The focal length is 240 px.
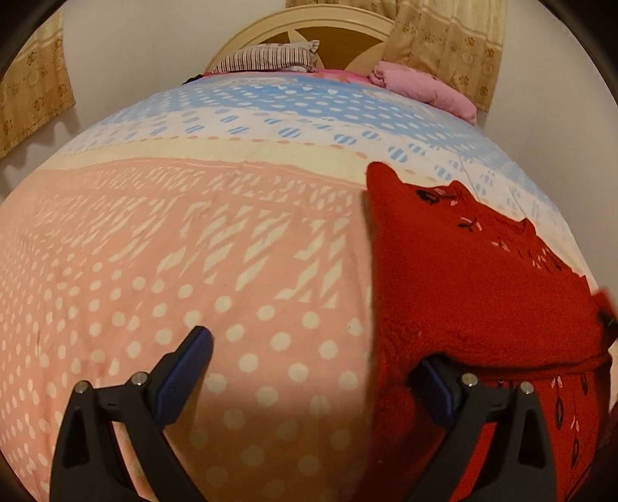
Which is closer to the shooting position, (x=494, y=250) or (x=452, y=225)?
(x=494, y=250)

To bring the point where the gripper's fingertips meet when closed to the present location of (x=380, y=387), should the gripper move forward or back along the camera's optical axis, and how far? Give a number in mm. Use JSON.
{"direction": "back", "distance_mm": 36}

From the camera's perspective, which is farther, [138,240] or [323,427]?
[138,240]

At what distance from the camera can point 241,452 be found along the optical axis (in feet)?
0.26

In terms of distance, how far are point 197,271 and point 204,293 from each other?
19mm

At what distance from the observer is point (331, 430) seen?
0.288 ft

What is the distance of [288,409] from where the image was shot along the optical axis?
0.306 feet

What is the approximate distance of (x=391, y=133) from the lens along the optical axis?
1.146 feet

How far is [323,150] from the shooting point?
0.867ft

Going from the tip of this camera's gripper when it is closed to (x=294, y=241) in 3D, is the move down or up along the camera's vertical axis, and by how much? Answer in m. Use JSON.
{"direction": "up", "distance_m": 0.052}

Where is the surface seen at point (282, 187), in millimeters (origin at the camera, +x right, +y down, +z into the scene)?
(-18, -71, 204)

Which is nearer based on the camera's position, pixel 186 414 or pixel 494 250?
pixel 186 414

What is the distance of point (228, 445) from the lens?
0.08 meters

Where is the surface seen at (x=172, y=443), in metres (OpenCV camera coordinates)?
(-0.060, 0.081, 0.076)

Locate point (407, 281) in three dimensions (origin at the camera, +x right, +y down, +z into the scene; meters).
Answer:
(0.056, 0.007, 0.119)

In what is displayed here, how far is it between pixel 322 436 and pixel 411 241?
122mm

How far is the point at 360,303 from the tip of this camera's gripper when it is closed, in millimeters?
36

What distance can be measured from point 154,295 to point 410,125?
1.859 feet

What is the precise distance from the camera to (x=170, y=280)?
13.4cm

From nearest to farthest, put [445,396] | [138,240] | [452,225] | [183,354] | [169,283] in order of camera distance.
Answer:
[445,396] < [183,354] < [169,283] < [138,240] < [452,225]

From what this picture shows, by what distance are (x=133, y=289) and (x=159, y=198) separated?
0.10 m

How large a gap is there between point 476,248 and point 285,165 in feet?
0.64

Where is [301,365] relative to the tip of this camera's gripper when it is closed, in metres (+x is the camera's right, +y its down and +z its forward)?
(0.000, 0.011, -0.024)

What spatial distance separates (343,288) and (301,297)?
0.03 meters

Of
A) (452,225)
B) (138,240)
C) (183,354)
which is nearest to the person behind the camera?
(183,354)

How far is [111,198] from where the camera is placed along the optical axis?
19.0cm

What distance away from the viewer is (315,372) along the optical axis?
0.344 feet
